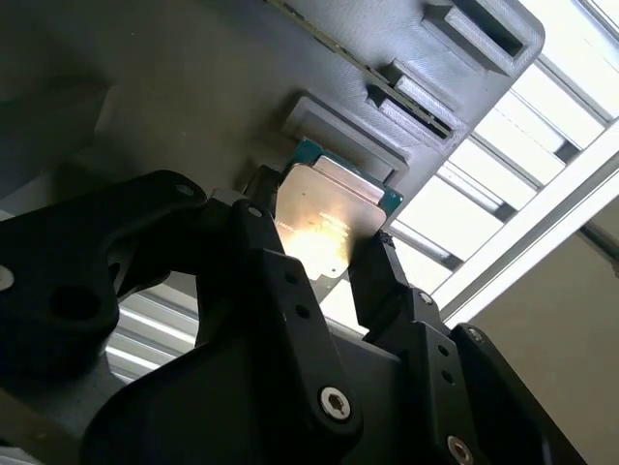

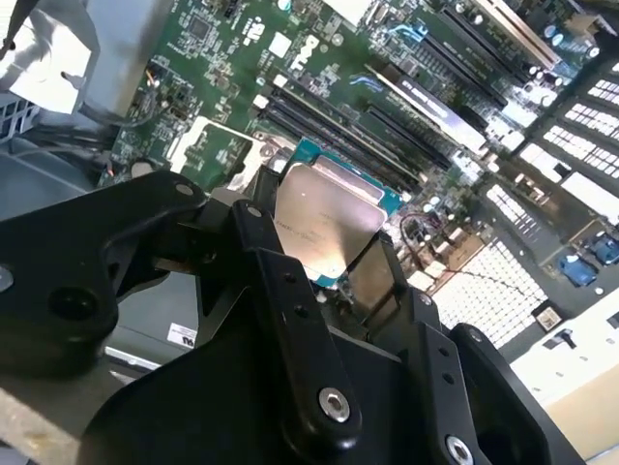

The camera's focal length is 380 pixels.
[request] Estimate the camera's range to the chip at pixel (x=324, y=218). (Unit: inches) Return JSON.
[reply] {"answer_in": 5.5}
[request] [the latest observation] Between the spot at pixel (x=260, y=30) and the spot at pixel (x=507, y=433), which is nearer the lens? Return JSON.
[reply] {"answer": "spot at pixel (x=507, y=433)"}
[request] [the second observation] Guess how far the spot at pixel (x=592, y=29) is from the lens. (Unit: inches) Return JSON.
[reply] {"answer_in": 10.0}
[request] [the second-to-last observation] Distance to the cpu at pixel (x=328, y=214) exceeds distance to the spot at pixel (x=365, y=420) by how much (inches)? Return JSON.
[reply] {"answer_in": 2.9}
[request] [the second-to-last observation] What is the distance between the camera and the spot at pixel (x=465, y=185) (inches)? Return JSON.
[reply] {"answer_in": 7.7}
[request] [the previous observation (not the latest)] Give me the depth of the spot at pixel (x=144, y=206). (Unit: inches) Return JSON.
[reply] {"answer_in": 3.7}
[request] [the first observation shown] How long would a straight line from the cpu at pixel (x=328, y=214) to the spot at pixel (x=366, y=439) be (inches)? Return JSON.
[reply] {"answer_in": 3.4}
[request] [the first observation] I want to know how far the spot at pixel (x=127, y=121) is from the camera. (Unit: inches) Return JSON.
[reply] {"answer_in": 6.7}
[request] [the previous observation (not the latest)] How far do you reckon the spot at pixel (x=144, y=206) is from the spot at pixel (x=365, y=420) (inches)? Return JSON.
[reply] {"answer_in": 2.7}
